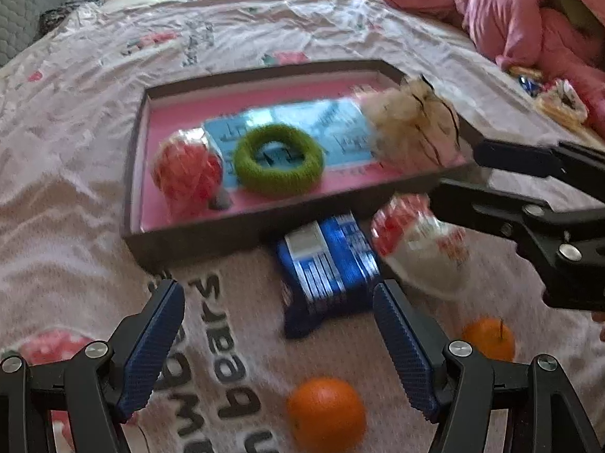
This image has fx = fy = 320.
The true width of the blue snack pack is 0.055 m.
The camera sees the blue snack pack at a depth of 0.174 m.
Between the red-and-white packet and the blue card, the one that lies farther from the camera is the blue card.
Looking through the camera, the pale pink printed sheet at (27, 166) is about 0.262 m away.
